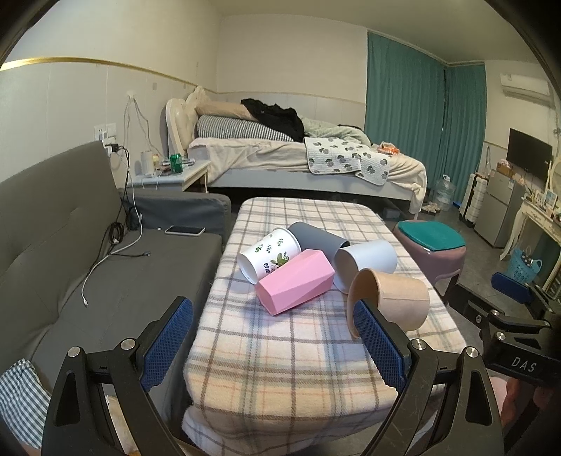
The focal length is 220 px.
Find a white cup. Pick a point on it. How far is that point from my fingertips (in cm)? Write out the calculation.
Where the fingertips would meet: pixel (271, 296), depth: about 13.1 cm
White cup: pixel (279, 246), depth: about 32.5 cm
Forward = object depth - fingertip depth = 32.5 - 13.1 = 19.4 cm
Right of the fingertips: about 1.1 cm
Down from the fingertips: about -2.7 cm
Straight-line distance = sqrt(forward^2 + right^2 + down^2) = sqrt(19.4^2 + 1.1^2 + (-2.7)^2) = 19.6 cm
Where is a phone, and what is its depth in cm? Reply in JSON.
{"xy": [174, 230], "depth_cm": 85.4}
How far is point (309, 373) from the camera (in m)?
0.20
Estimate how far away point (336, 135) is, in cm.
171.8
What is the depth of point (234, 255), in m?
0.40
